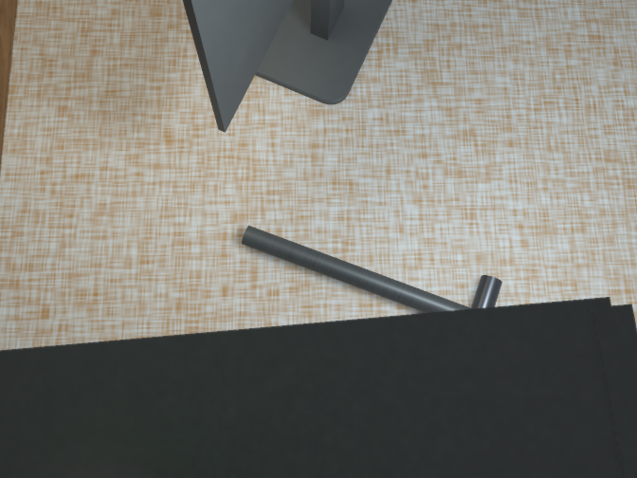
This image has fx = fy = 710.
<question>In three-dimensional space, how far apart are point (x=2, y=455) and the hammer at (x=367, y=276)? (in cm) Answer in JSON.</question>
<answer>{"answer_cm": 62.5}</answer>
<question>I want to know how far the hammer at (x=367, y=276) is from the camera. (in cm) Answer in JSON.</question>
<answer>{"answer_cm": 84.8}</answer>
<question>Work out how far point (x=2, y=455) is from the camera's viewpoint. (in cm) Answer in JSON.</question>
<answer>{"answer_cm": 24.6}</answer>
<question>please estimate depth for point (x=452, y=330)
(in cm) Answer in JSON.</question>
<answer>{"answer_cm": 26.1}</answer>
<question>Based on this photo, what's the distance between point (x=452, y=330) and point (x=290, y=38)? (in cm) Answer in JSON.</question>
<answer>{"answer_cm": 75.3}</answer>
<question>what is distance of point (x=326, y=10) to the camera
(in cm) Answer in JSON.</question>
<answer>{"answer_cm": 88.3}</answer>
